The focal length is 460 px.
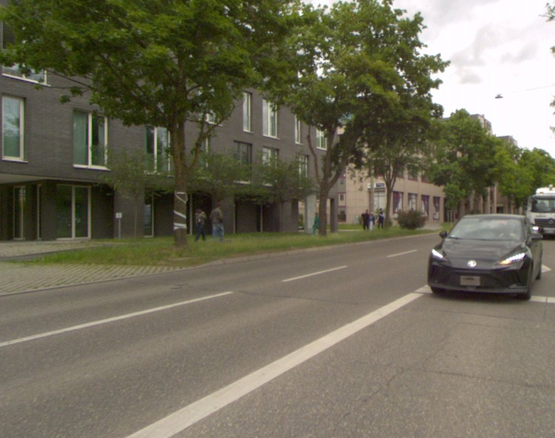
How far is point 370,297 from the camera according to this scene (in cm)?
862

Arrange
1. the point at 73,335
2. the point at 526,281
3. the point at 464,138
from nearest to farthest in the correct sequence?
the point at 73,335 → the point at 526,281 → the point at 464,138

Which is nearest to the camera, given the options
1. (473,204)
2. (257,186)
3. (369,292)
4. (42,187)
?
(369,292)

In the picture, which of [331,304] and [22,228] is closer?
[331,304]

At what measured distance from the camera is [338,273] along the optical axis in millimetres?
11944

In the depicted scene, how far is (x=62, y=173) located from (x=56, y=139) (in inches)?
60.5

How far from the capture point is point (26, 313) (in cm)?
832

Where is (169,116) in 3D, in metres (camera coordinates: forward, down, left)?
(13.33, -2.78, 2.68)

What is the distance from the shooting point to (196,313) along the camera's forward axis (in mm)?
7849

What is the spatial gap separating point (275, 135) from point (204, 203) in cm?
763

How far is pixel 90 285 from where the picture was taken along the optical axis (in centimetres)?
1078

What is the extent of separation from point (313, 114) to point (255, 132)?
43.4 ft

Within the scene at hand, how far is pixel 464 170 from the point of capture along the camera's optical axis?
42.6m

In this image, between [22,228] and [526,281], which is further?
[22,228]

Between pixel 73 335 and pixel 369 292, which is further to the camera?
pixel 369 292

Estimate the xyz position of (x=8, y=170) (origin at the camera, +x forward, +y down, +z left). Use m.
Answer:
(21.55, -1.96, 10.42)

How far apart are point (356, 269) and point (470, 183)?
40945 millimetres

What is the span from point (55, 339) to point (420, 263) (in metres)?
11.1

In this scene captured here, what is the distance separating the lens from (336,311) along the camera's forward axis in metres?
7.57

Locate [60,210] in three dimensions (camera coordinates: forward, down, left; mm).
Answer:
(24794, -421, 9809)

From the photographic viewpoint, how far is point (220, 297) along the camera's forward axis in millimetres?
9139

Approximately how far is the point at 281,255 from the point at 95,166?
12.9 metres

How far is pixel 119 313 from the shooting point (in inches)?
318
